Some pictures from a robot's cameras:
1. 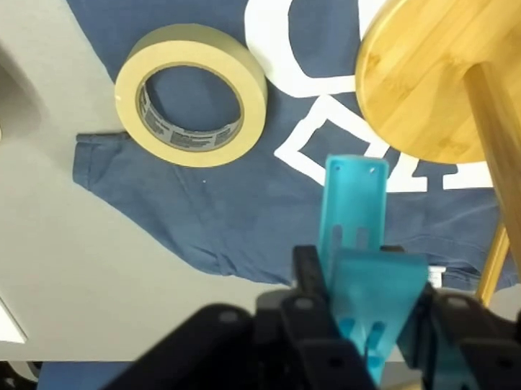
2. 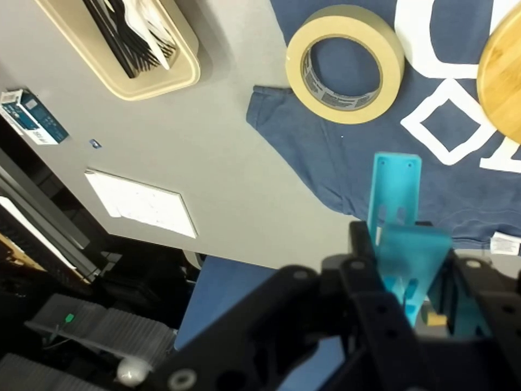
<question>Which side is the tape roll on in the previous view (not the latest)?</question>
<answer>left</answer>
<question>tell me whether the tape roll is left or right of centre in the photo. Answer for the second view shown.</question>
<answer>right</answer>
